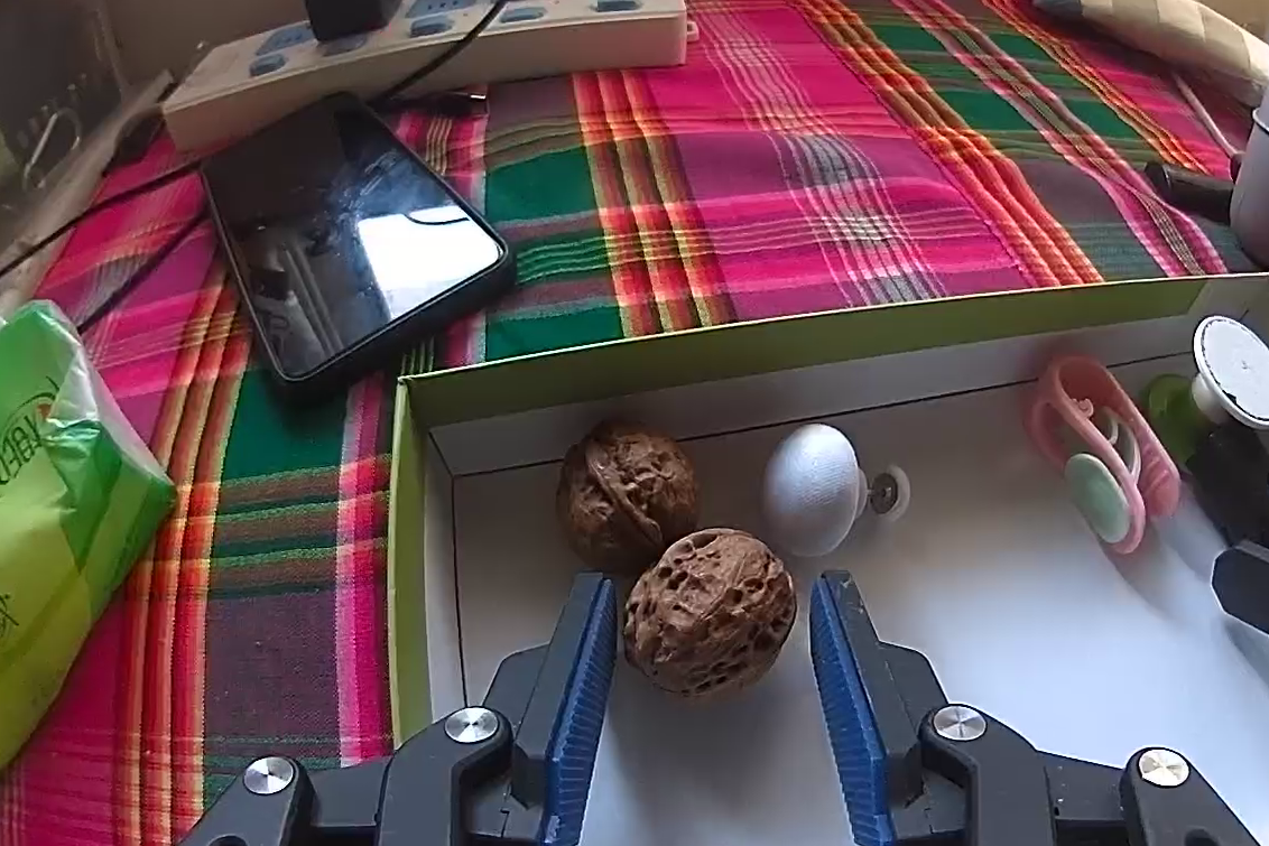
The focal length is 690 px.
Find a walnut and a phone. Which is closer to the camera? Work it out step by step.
Walnut: at (709, 617), depth ≈ 10.4 cm
Phone: at (353, 253), depth ≈ 17.9 cm
Depths: 10.4 < 17.9
Answer: walnut
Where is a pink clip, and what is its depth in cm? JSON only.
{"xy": [1076, 386], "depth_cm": 15.0}
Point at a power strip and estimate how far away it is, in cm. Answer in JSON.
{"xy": [609, 16], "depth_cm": 24.8}
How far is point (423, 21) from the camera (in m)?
0.249
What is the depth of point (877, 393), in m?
0.156
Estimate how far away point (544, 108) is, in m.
0.242
